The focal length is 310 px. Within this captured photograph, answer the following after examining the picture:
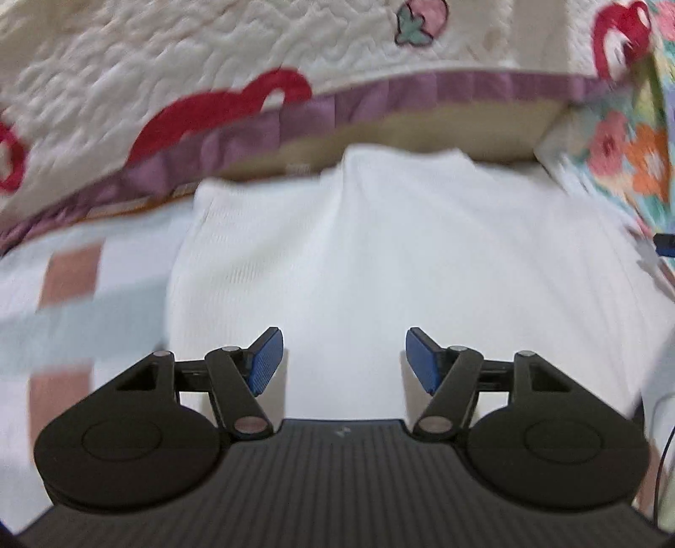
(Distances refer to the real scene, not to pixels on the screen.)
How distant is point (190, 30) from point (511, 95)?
396 millimetres

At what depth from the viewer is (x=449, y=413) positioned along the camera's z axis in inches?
2.52

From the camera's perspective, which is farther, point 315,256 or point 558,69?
point 558,69

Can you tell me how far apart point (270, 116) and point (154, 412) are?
292 mm

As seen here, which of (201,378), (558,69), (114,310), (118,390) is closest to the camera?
(118,390)

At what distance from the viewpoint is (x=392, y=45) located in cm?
27.0

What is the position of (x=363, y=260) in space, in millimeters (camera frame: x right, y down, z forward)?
(18, -1, 260)

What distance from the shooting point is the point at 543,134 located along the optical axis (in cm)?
46.4

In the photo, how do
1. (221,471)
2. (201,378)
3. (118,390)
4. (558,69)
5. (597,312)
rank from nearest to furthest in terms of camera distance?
(221,471)
(118,390)
(201,378)
(597,312)
(558,69)

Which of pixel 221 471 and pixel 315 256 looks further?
pixel 315 256

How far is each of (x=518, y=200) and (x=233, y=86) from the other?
38.9 centimetres

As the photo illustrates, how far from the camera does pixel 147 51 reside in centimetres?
18.7

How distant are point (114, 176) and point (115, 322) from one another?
158 mm

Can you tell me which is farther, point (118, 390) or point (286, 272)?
point (286, 272)

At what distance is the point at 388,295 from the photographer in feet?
0.776

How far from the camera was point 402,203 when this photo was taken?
1.015 ft

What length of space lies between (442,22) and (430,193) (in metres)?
0.205

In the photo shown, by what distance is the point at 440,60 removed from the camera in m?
0.297

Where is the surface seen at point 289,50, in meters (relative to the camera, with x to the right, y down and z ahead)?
(-0.049, -0.196, 0.242)

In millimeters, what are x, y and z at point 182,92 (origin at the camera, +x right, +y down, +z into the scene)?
(-145, -154, 230)

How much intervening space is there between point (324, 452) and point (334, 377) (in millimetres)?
138

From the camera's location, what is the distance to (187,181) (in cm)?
29.6

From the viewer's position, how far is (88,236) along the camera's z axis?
9.68 inches
